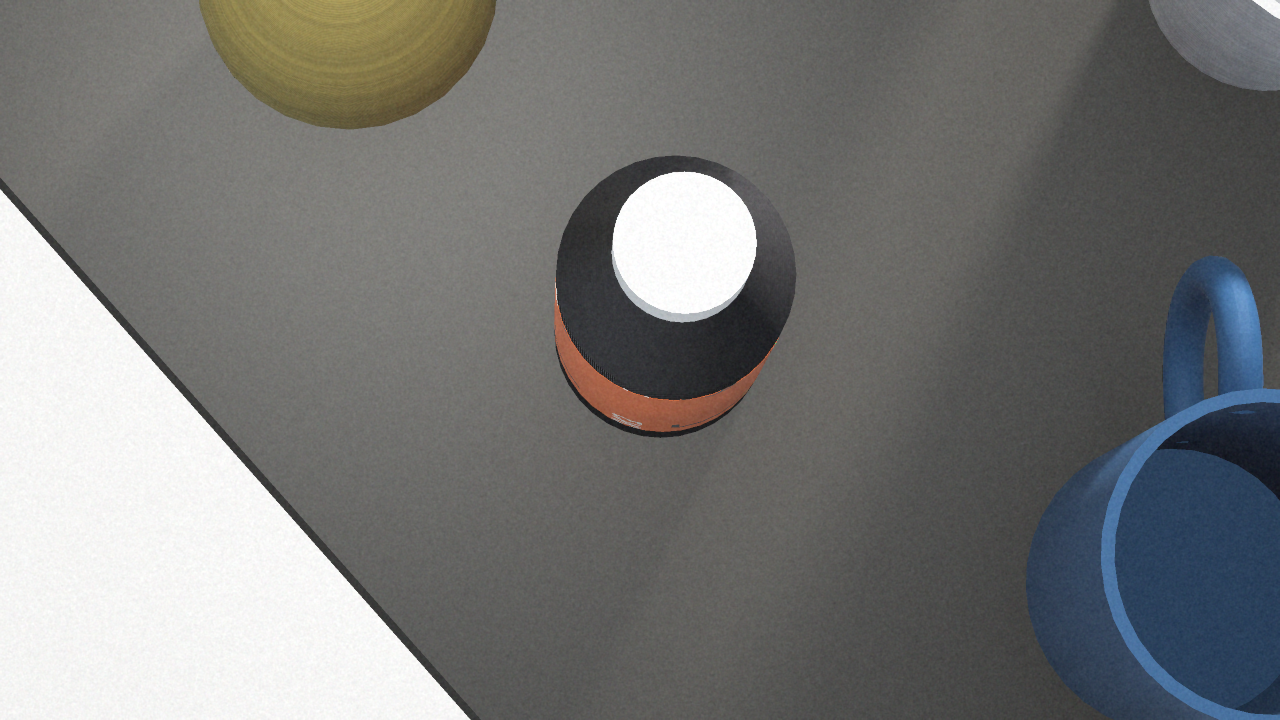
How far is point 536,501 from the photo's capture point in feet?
2.548

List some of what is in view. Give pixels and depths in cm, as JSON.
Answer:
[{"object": "mug", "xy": [1175, 535], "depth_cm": 77.6}]

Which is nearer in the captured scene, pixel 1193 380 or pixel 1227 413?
pixel 1227 413

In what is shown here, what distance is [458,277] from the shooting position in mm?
783

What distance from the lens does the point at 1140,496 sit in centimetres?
77.7

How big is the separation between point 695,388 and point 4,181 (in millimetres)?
205

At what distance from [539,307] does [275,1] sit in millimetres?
110

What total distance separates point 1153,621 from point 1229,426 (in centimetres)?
6.9

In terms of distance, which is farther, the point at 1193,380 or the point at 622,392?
the point at 1193,380

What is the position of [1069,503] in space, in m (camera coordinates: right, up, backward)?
(0.102, -0.034, -0.738)

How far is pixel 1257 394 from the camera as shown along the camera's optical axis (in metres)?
0.679

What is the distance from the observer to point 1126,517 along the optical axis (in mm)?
777

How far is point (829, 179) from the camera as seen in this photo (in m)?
0.790

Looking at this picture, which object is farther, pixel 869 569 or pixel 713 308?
pixel 869 569

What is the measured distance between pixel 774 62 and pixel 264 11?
14.0cm

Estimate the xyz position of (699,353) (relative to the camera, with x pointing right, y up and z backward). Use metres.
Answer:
(0.013, 0.001, -0.674)

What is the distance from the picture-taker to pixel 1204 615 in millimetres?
774

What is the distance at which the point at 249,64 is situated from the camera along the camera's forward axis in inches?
29.00
